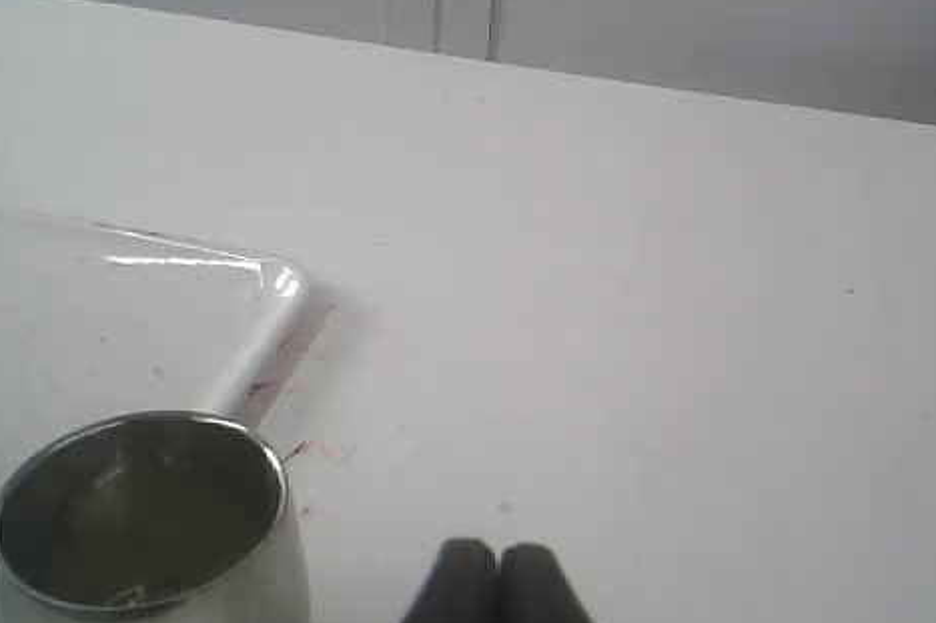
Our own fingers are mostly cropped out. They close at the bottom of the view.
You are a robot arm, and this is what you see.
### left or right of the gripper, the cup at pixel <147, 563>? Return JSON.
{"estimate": "left"}

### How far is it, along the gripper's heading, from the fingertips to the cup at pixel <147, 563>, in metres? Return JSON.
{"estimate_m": 0.149}

